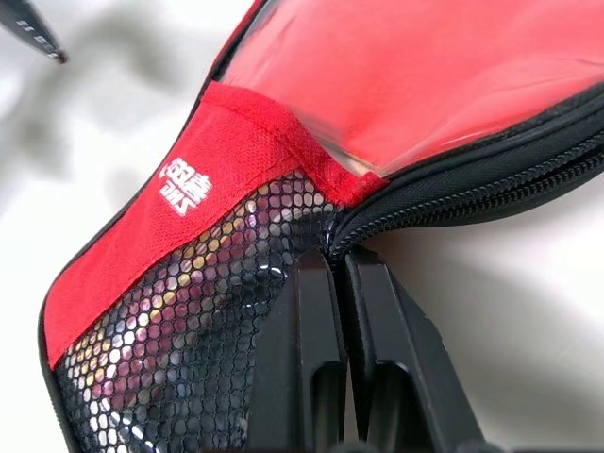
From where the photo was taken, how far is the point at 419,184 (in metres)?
0.09

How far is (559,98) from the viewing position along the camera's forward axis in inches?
3.59

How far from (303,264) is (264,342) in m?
0.02

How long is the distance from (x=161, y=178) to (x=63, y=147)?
0.519 feet

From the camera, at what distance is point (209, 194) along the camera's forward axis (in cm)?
11.2

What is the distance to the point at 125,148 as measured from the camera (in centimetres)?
21.8

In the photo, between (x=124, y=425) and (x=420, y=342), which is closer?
(x=420, y=342)

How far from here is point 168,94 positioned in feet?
0.72

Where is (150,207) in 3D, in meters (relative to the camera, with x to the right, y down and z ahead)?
(-0.048, -0.006, 0.122)

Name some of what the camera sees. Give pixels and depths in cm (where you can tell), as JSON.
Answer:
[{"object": "black mesh pocket", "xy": [179, 310]}, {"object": "black zip", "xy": [490, 179], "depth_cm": 8.2}]

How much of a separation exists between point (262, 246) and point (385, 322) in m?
0.05

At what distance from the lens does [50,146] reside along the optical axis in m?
0.24

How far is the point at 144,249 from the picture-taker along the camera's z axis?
11.9 cm

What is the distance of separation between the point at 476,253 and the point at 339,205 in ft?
0.14

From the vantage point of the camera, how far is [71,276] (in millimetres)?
141

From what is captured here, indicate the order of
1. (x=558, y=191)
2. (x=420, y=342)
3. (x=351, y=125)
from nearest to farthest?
(x=420, y=342), (x=558, y=191), (x=351, y=125)

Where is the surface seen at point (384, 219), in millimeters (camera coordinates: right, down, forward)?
(21, -2, 90)

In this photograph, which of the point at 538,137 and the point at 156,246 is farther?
the point at 156,246
